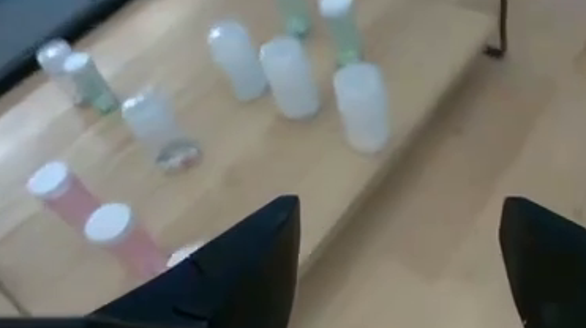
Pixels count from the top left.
### If the gripper pulled the white cap @ (108, 226) sideways toward itself, which way would the white cap @ (108, 226) slide, right or left, from the camera's view?
Right.

### Viewing the camera frame through a mirror by mistake, on which side of the gripper would the pink bottle @ (56, 186) seem to be, left or right?
Right.

